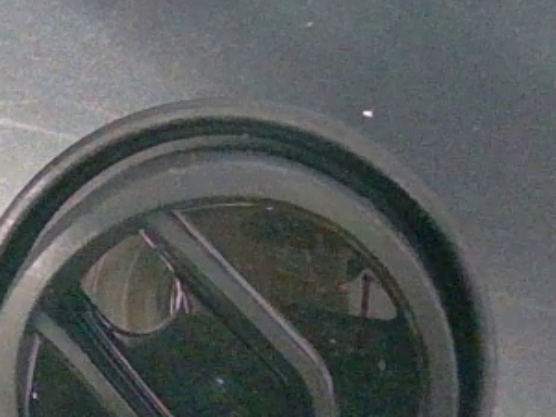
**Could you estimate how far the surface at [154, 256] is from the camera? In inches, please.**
Estimated at 4.1 inches.

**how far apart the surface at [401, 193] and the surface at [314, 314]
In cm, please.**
roughly 2.4 centimetres

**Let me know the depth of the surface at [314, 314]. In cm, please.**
I'd estimate 10.6 centimetres.

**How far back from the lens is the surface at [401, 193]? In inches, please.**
Maybe 4.5 inches.

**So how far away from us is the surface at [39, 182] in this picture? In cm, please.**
It's about 11.4 centimetres away.

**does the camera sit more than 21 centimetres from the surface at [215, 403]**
No.

